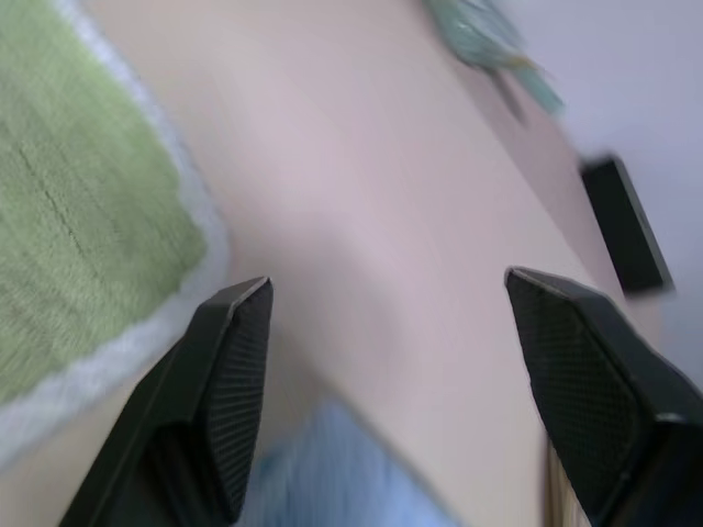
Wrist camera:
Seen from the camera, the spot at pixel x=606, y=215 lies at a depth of 19.6 in.
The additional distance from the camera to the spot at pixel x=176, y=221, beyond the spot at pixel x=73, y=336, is 1.3 in.
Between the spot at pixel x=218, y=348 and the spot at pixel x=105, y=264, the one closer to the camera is the spot at pixel x=218, y=348.
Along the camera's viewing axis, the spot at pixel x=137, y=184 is 5.5 in out.
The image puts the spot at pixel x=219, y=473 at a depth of 2.5 in.
